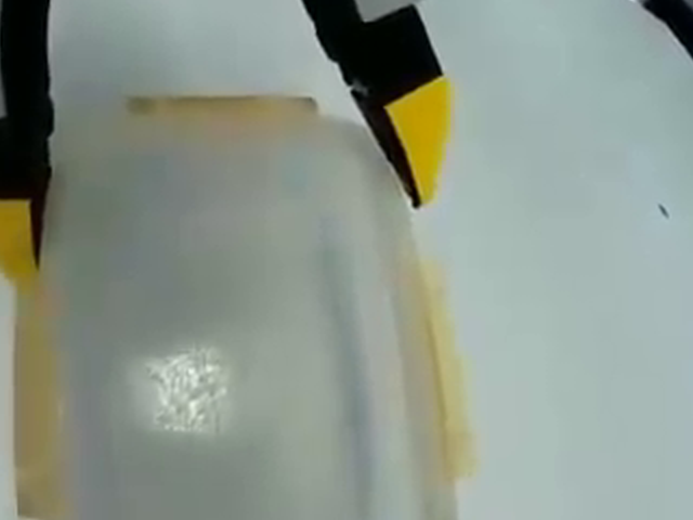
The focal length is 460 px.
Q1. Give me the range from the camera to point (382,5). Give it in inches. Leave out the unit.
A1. 4.0

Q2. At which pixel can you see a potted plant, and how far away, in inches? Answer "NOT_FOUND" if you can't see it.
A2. NOT_FOUND

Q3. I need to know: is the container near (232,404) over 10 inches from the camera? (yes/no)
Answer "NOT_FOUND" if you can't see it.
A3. No

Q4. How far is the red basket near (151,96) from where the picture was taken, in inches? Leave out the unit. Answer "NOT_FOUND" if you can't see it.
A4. NOT_FOUND

